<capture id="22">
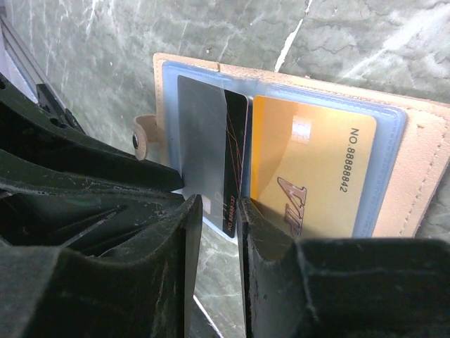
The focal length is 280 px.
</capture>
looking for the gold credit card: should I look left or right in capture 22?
right

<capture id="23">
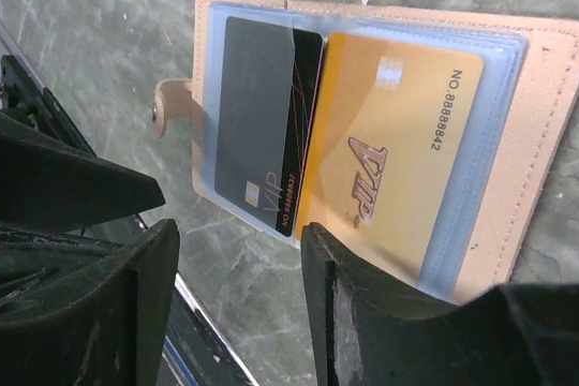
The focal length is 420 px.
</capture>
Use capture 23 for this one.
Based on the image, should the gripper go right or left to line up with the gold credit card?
right

